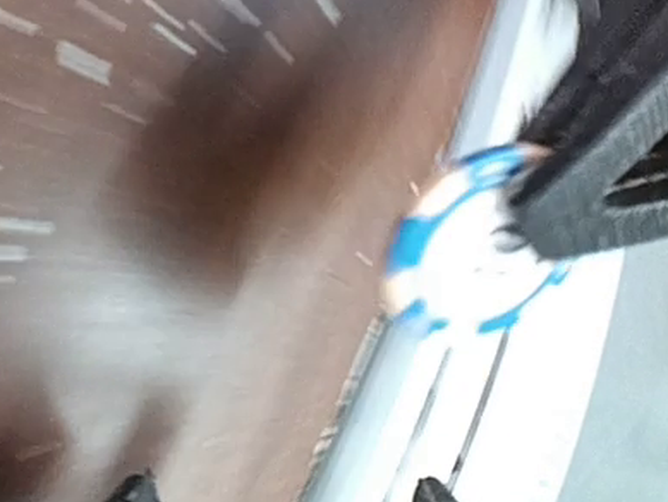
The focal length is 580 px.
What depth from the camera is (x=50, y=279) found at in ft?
0.372

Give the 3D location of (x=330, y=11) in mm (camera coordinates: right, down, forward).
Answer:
(0, -73, 167)

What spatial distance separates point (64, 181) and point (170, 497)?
80 millimetres

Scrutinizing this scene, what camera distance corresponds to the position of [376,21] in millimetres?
179

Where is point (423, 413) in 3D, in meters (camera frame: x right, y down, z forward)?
(0.030, 0.054, 0.188)

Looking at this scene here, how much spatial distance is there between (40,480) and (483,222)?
106 mm

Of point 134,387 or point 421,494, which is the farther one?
point 134,387

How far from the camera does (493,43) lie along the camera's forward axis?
0.224m

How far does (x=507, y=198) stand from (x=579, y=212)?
0.041 ft

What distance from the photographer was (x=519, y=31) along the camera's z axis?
23.7cm

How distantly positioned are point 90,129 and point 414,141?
0.107 meters

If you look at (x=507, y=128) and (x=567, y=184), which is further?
(x=507, y=128)

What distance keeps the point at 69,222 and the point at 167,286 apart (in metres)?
0.028

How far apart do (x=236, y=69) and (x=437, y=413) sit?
129 mm

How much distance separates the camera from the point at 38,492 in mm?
109

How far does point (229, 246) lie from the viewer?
14.2 cm

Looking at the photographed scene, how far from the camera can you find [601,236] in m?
0.093

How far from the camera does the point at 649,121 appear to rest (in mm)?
78

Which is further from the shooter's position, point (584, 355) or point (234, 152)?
point (584, 355)

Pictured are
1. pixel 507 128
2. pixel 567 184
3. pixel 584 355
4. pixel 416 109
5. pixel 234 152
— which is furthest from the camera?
pixel 584 355

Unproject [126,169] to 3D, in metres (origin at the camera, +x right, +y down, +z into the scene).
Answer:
(-0.047, -0.018, 0.125)

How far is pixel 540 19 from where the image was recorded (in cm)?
25.0

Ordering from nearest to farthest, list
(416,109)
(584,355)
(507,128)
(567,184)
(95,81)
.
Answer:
(567,184), (95,81), (416,109), (507,128), (584,355)
